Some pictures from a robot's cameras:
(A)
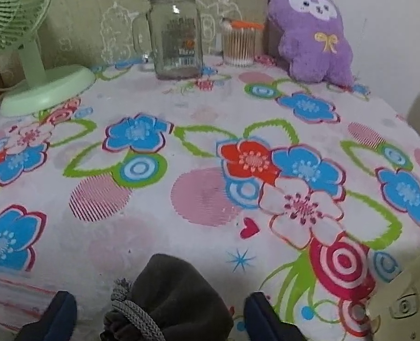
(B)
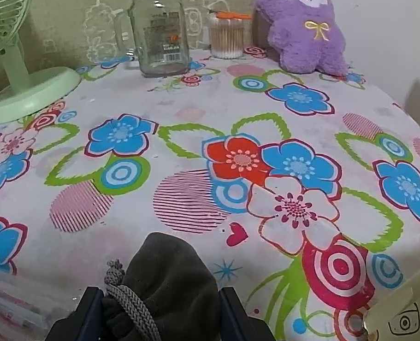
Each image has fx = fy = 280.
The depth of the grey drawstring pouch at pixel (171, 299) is 0.105 meters.
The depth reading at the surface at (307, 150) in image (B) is 0.252 meters.
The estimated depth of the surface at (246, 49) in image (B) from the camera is 0.499 meters.
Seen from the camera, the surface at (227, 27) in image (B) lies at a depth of 0.417 meters.
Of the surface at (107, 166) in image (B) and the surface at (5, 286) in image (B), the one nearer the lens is the surface at (5, 286) in image (B).
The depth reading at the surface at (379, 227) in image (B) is 0.183 meters.
